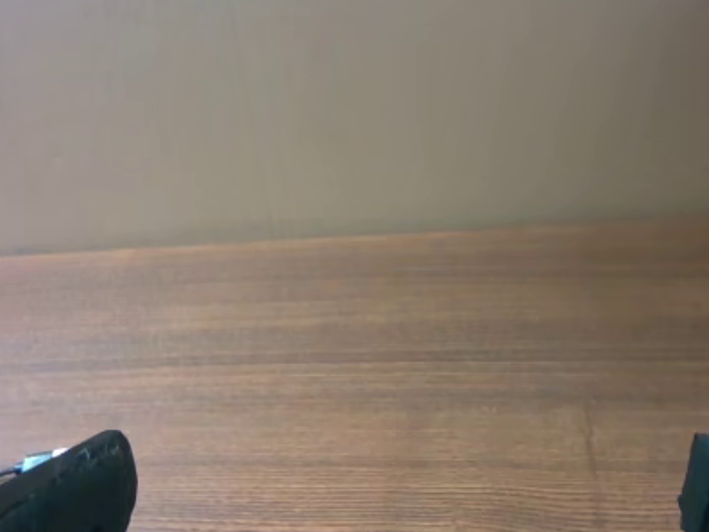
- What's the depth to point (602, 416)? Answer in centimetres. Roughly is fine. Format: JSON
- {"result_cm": 35}
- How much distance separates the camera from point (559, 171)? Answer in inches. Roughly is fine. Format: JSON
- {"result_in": 23}
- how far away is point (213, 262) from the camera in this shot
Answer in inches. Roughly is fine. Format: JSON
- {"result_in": 25}
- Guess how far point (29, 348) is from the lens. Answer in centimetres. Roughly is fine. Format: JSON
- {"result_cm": 53}
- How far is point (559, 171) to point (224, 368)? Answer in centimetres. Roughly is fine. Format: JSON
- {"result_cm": 38}
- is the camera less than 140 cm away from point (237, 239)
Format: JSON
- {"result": true}
